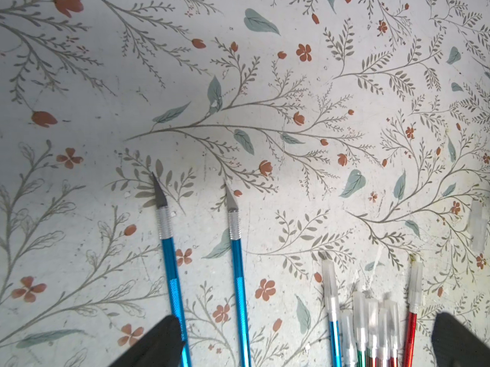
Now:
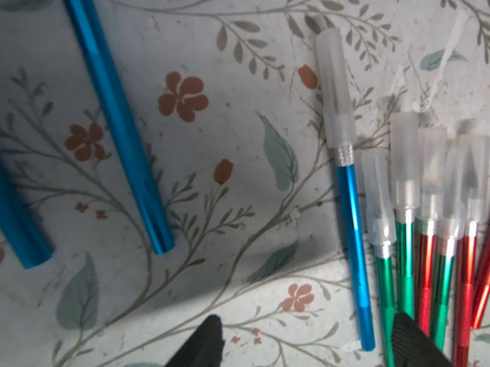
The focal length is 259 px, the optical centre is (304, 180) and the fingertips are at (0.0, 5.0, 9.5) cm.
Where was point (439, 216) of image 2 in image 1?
[377, 346]
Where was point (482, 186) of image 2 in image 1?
[396, 328]
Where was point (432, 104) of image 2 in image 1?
[371, 286]
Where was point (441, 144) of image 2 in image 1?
[376, 306]
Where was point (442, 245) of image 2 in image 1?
[380, 363]
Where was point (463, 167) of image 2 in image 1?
[387, 318]
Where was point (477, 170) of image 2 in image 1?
[393, 320]
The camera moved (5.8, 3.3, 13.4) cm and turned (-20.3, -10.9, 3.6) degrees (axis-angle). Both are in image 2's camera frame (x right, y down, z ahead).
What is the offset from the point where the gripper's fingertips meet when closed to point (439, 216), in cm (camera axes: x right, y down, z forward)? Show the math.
Match in image 1: (377, 346)
Lens distortion: small, but non-square pixels can throw off triangulation
Estimated depth ≈ 12.1 cm
Right of the camera = (x − centre x) × depth / focal length = (439 − 304) × 12.1 / 259 = 6.3 cm
Down from the camera = (y − centre y) × depth / focal length = (216 − 180) × 12.1 / 259 = 1.7 cm
Offset = (right, down, depth) − fingertips = (6.3, 1.7, 12.1) − (0.0, 5.0, 9.5) = (6.3, -3.3, 2.6) cm
Between the fingers? no
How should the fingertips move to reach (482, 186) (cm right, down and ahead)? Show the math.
Match in image 1: (396, 328)
Lens distortion: small, but non-square pixels can throw off triangulation
Estimated depth ≈ 12.1 cm
Right of the camera = (x − centre x) × depth / focal length = (482 − 304) × 12.1 / 259 = 8.3 cm
Down from the camera = (y − centre y) × depth / focal length = (186 − 180) × 12.1 / 259 = 0.3 cm
Offset = (right, down, depth) − fingertips = (8.3, 0.3, 12.1) − (0.0, 5.0, 9.5) = (8.3, -4.7, 2.6) cm
Between the fingers? no
